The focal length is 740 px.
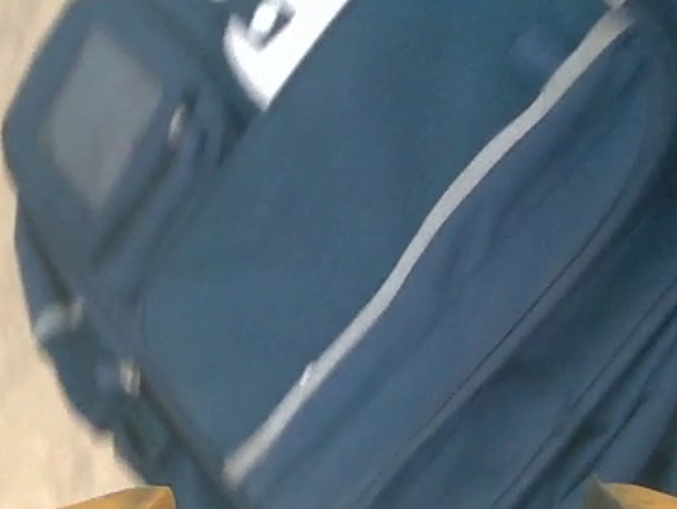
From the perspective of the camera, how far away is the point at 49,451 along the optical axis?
50.7 cm

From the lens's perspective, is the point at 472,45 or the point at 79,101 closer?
the point at 472,45

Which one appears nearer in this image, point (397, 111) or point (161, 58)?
point (397, 111)

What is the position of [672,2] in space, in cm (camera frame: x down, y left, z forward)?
(-8.3, -11.1, 23.7)

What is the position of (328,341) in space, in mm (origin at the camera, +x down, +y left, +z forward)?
(34, 4, 286)

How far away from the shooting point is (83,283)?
408mm

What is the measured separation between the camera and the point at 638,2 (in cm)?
23.7

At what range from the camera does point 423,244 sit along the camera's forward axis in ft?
0.860

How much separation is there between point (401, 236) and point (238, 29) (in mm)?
149

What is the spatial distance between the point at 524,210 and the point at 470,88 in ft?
0.173

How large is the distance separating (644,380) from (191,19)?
0.916ft

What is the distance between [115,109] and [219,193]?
10.7 cm

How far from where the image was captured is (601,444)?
8.62 inches

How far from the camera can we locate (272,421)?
297 millimetres

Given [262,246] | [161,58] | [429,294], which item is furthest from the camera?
[161,58]

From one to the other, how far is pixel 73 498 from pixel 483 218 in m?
0.356

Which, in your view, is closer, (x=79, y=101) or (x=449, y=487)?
(x=449, y=487)

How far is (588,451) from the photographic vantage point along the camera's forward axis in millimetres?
221

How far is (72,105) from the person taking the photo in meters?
0.429

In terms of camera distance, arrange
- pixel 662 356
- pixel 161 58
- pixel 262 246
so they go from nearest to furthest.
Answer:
pixel 662 356 < pixel 262 246 < pixel 161 58

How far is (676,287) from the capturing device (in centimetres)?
21.2

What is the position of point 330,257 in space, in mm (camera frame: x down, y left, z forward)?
(1, 3, 297)

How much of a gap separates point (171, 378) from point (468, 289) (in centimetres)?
15.2
